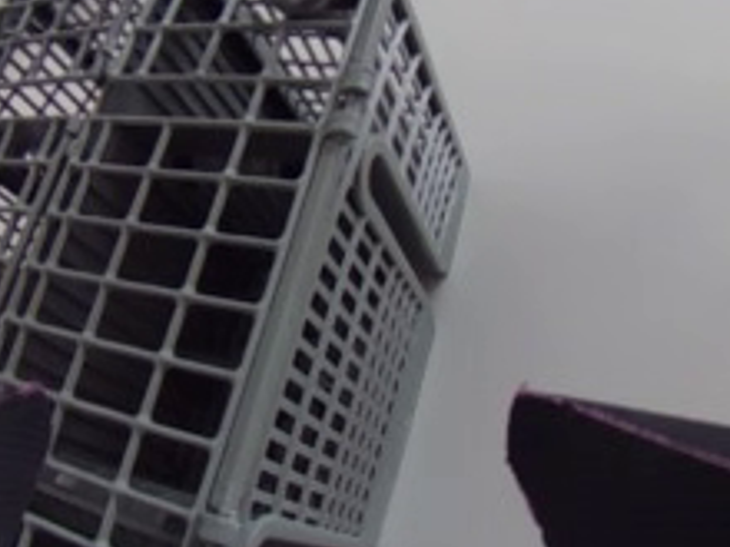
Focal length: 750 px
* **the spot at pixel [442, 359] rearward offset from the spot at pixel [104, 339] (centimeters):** 10.0
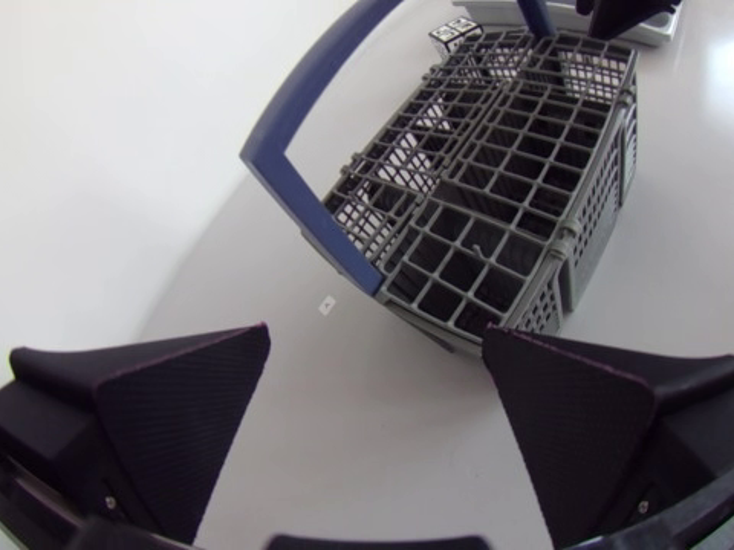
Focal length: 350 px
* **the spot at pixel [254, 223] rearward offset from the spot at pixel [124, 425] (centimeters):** 46.3
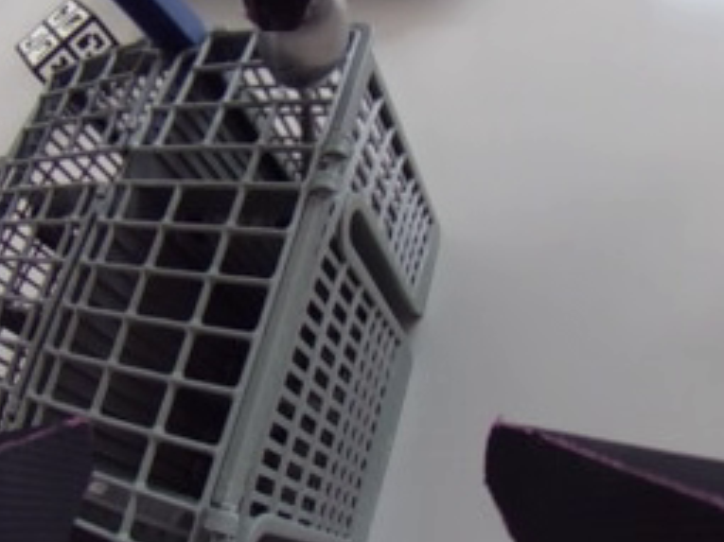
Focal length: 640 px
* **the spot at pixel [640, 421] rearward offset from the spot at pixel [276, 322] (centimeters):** 7.1
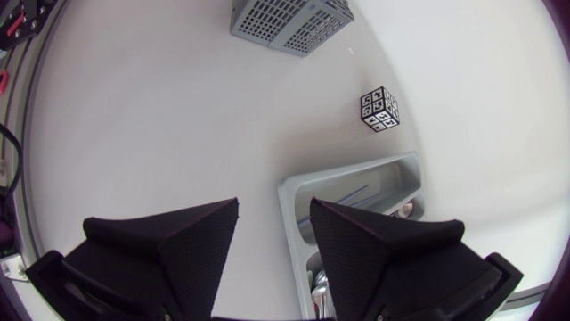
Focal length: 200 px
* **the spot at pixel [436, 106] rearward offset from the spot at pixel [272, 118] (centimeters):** 24.1
